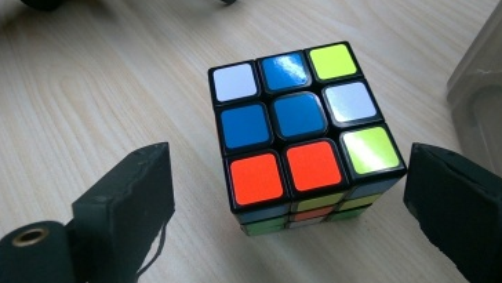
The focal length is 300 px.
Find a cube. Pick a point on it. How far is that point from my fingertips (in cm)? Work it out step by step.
Where the fingertips would meet: at (285, 155), depth ≈ 11.2 cm
Cube: at (301, 134), depth ≈ 9.9 cm
Ahead = object depth - fingertip depth = 9.9 - 11.2 = -1.3 cm
Right of the fingertips ≈ 0.4 cm
Down from the fingertips ≈ -0.8 cm
Total distance = √(ahead² + right² + down²) = √((-1.3)² + 0.4² + (-0.8)²) = 1.6 cm
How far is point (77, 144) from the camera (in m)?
0.165
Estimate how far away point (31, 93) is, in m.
0.182
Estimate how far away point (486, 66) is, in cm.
13.6
